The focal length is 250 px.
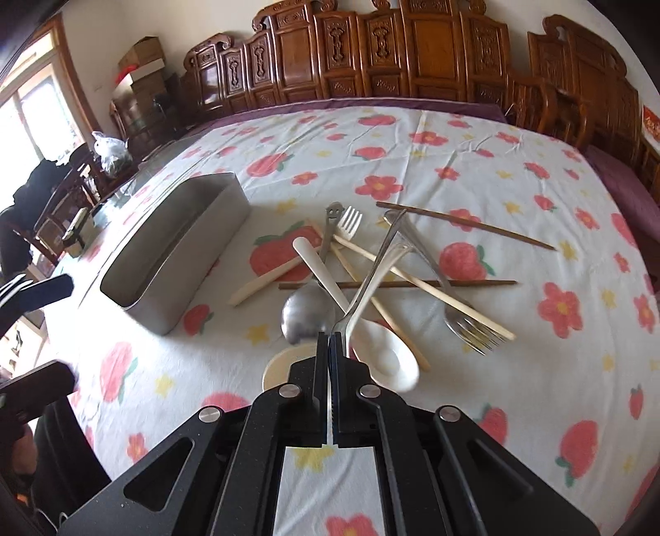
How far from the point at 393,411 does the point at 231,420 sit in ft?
0.166

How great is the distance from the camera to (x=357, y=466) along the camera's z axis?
5.07 inches

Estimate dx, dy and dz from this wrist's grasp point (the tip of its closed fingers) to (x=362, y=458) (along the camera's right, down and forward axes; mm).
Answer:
(20, 78, 3)

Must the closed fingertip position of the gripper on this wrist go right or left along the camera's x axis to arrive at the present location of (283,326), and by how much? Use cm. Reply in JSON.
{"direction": "left", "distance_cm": 3.7}

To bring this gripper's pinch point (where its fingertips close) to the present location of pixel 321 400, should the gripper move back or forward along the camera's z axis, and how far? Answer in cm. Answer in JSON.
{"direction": "back", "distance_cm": 5.3}

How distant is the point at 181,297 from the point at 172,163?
1.955ft

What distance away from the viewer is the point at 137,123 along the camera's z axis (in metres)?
1.224

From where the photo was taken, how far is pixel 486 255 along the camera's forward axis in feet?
0.673

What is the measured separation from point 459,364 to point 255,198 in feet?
1.028

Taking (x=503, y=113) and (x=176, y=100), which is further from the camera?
(x=176, y=100)

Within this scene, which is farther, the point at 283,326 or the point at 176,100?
the point at 176,100

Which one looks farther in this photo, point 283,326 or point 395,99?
point 395,99

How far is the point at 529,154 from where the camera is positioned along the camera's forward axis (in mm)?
306

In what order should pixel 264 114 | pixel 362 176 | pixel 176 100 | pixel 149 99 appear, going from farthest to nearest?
pixel 176 100, pixel 149 99, pixel 264 114, pixel 362 176

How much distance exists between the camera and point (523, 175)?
0.270 m

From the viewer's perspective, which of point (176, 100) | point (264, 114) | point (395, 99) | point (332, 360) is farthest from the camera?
point (176, 100)

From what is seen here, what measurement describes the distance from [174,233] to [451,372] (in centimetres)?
37.8

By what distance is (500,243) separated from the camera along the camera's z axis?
8.25 inches

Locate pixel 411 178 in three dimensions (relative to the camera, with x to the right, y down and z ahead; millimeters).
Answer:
(105, -128, 296)

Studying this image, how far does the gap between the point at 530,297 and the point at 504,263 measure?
4.2cm

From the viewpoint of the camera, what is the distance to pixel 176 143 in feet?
2.537

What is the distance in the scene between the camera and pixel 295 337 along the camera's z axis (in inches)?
7.49

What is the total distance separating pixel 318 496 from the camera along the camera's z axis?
119mm

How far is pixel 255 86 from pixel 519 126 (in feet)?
4.555

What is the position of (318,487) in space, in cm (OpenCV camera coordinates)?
(-0.7, 13.5, 12.3)

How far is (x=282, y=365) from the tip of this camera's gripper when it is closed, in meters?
0.057

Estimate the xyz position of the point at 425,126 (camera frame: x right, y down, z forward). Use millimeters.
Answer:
(187, -292, 400)
